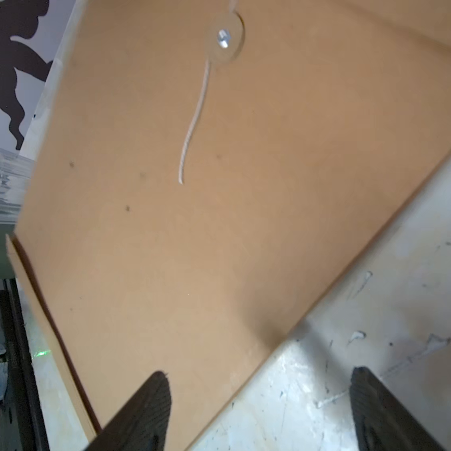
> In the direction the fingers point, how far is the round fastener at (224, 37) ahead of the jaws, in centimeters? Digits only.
13.1
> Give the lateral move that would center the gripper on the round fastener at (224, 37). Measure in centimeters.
2.2 left
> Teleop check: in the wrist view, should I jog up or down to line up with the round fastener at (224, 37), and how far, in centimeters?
11.3 up
